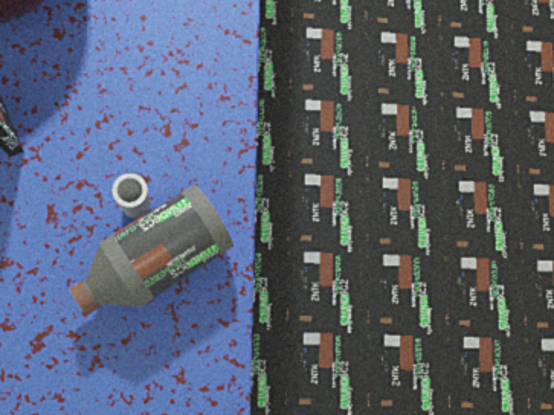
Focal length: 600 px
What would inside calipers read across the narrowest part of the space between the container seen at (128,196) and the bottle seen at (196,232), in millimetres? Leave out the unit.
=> 7
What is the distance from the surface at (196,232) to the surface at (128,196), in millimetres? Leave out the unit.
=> 104
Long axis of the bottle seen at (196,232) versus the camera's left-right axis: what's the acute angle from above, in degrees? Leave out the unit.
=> 34
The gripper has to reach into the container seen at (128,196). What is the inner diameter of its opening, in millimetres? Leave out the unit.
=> 23
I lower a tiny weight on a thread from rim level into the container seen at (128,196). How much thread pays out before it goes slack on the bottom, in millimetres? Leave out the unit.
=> 51
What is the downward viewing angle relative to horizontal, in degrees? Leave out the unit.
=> 74
